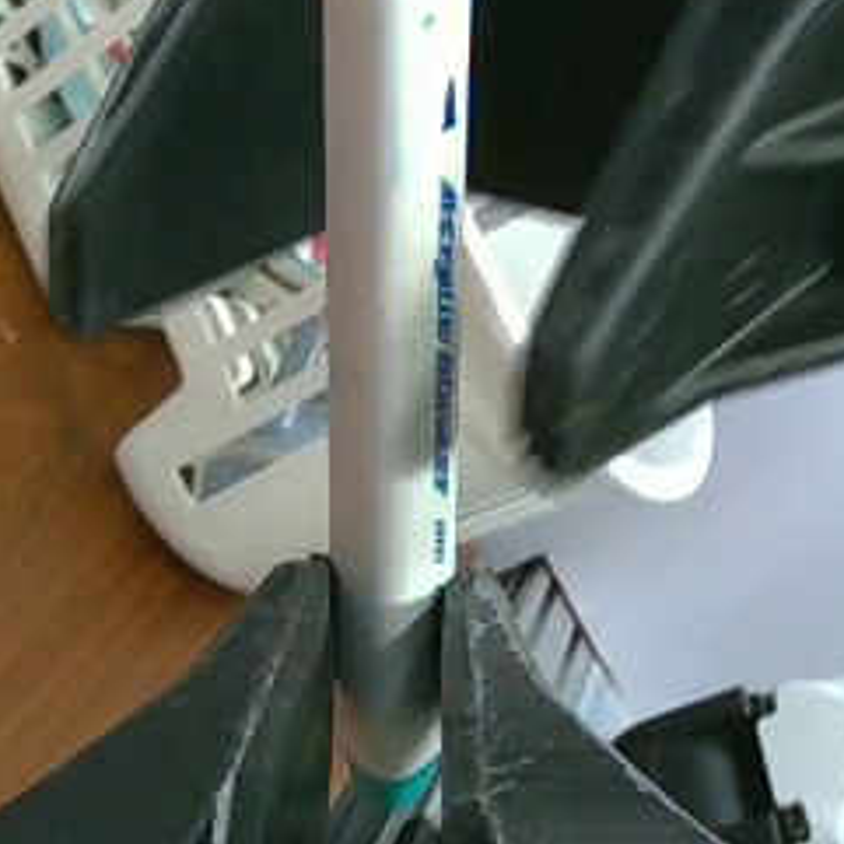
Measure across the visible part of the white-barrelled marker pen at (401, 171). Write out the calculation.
True span ≈ 1.2 cm
Edge pixels: (327, 171), (464, 171)
Span in the image = 464 - 327 = 137 px
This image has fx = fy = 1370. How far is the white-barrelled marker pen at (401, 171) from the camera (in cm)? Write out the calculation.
Depth = focal length * true span / span in the image = 1370 * 1.2 / 137 = 12.0 cm
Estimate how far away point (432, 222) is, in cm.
12.3
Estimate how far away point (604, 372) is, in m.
0.110
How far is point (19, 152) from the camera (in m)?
0.464
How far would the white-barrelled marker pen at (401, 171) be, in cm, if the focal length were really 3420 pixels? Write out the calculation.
Depth = focal length * true span / span in the image = 3420 * 1.2 / 137 = 30.0 cm
